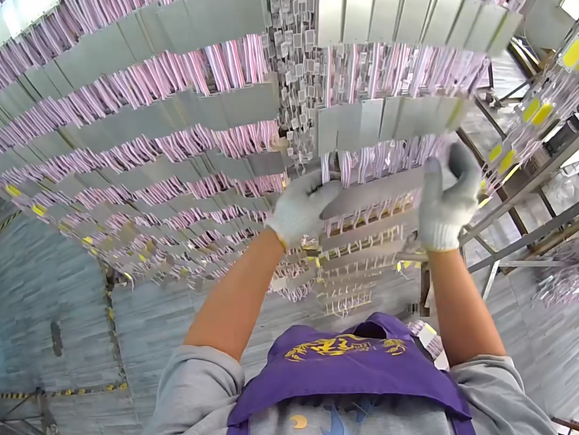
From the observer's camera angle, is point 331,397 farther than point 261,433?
Yes

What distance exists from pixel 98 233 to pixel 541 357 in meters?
2.35

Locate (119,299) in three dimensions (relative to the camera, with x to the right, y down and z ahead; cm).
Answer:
(-98.8, 43.0, 140.4)

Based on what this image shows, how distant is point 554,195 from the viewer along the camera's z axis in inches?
59.47

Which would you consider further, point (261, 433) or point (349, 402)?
point (349, 402)

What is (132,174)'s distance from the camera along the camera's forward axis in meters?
0.58

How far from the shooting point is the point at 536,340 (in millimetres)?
1110

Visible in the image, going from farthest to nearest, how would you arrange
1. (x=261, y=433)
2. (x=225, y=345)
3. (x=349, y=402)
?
(x=225, y=345), (x=349, y=402), (x=261, y=433)

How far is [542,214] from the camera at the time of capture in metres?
1.41

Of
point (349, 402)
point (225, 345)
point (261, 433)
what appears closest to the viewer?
point (261, 433)

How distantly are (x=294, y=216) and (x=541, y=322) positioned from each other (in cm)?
176.6

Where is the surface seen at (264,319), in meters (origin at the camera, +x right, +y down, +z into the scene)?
(-0.138, 0.521, 1.436)

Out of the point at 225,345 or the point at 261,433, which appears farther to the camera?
the point at 225,345

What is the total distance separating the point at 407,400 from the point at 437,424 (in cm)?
4.4

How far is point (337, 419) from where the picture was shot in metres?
0.21

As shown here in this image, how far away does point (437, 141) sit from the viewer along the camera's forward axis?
453mm

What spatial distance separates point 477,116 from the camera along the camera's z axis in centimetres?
175.3

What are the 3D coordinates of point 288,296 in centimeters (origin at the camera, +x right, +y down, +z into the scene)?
(-0.9, 39.0, 141.0)

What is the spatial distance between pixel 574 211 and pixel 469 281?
2.116ft

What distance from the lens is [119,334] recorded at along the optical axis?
1.35 metres

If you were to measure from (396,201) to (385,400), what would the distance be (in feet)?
1.46

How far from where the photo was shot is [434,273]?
380 millimetres

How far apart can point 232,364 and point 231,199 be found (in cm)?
44.0
